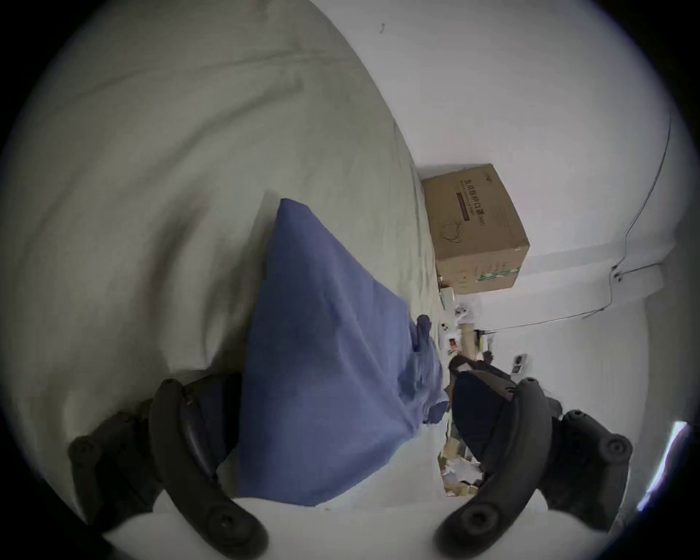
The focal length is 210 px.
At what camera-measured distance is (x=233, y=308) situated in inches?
3.36

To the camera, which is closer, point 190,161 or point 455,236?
point 190,161

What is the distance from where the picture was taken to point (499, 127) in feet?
2.323

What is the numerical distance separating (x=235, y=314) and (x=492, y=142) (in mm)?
1366

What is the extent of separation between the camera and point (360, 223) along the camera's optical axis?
22.2 cm

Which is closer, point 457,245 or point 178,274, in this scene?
point 178,274

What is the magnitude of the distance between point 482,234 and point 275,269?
1.036 m

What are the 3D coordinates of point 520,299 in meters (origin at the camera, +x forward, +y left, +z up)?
(1.911, -2.009, -0.223)

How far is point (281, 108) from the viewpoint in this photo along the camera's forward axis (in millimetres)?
126

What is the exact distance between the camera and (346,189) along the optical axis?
206 mm

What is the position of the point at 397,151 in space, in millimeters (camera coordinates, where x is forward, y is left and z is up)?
(576, -153, 419)

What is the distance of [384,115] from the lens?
1.829 ft

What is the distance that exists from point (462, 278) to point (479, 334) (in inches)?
68.11

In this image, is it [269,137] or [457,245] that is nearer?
[269,137]

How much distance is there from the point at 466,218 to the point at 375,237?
0.914 metres

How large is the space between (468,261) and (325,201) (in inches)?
37.24

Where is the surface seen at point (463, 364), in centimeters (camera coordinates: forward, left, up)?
(27.6, -17.6, -13.0)

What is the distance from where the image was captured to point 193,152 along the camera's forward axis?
6.8 cm

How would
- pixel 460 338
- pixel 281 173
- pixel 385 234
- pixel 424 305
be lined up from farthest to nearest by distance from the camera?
pixel 460 338
pixel 424 305
pixel 385 234
pixel 281 173

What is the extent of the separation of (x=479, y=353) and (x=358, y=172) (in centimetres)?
253.0

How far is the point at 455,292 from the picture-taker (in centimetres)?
124.0

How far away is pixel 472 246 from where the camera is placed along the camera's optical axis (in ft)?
2.827

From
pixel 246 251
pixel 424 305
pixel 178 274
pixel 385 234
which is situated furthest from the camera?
pixel 424 305
